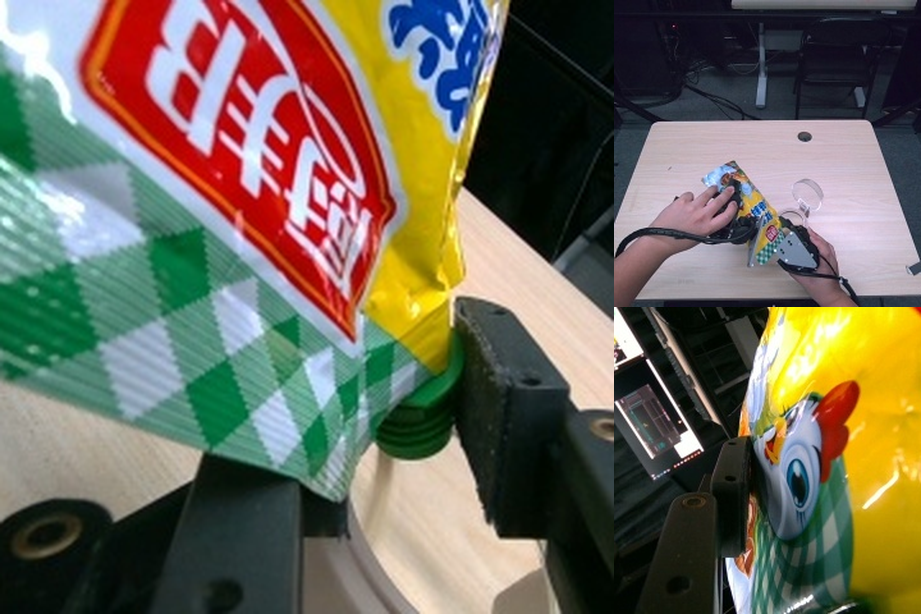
Quick one: point (210, 377) nearer the lens than point (556, 136)?
[A] No
[B] Yes
-> B
Quick one: point (474, 551) nearer the lens than the snack bag @ (134, 193)?
[A] No
[B] Yes
-> A
Quick one: point (68, 415) nearer the lens than point (572, 37)?
[A] Yes
[B] No
-> A
Quick one: point (517, 83) nearer the lens than point (172, 471)?
[A] No
[B] Yes
-> A
Please determine how far apart the snack bag @ (134, 193) and point (210, 377) are.
[A] 4.1 centimeters
[B] 2.0 centimeters
[C] 0.5 centimeters
[D] 1.0 centimeters
-> B
Determine the distance from point (474, 551) to point (572, 37).
[A] 1152.2 centimeters
[B] 177.5 centimeters
[C] 331.1 centimeters
[D] 617.6 centimeters
-> B
